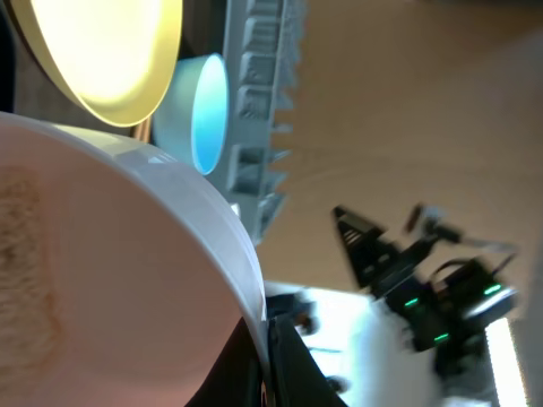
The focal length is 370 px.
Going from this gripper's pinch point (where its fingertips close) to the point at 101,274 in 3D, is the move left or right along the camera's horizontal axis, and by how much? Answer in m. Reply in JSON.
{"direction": "left", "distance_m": 0.058}

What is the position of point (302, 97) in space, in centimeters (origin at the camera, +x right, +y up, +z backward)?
(8.5, 29.1, -101.5)

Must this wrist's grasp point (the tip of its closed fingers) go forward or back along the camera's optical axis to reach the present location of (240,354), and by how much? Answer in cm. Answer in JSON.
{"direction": "back", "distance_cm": 2.4}

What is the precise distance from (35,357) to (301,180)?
94.1 cm

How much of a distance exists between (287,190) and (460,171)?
47.9 centimetres

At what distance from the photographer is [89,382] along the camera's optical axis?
0.137 m

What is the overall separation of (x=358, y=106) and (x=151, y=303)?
3.174ft

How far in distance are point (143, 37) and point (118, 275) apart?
243 millimetres

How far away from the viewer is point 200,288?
0.414 feet

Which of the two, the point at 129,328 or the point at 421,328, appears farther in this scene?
the point at 421,328

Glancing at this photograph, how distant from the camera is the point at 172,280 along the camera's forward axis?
5.07 inches

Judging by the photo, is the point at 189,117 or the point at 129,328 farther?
the point at 189,117

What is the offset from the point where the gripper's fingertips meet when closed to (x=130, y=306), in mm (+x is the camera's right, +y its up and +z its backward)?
(-49, -5, -41)

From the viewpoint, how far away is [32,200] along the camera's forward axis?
11.8cm

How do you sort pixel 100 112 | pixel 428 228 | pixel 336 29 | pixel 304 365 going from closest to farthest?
pixel 304 365 < pixel 100 112 < pixel 428 228 < pixel 336 29

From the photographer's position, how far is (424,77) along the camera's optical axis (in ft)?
3.252

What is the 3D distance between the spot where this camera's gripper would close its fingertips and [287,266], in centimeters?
100.3

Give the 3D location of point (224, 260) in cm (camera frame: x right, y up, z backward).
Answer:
(-1.0, -1.2, -7.9)

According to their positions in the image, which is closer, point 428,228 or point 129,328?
point 129,328

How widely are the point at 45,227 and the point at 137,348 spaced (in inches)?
2.24

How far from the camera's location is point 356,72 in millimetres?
997

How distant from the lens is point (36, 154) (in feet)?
0.347

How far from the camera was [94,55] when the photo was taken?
0.245 meters

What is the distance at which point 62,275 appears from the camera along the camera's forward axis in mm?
133

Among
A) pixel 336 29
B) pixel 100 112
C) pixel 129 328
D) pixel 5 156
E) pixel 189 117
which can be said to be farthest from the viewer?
pixel 336 29

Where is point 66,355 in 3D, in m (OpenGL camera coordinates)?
(-0.080, -0.059, -0.139)

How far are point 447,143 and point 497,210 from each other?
23.9 cm
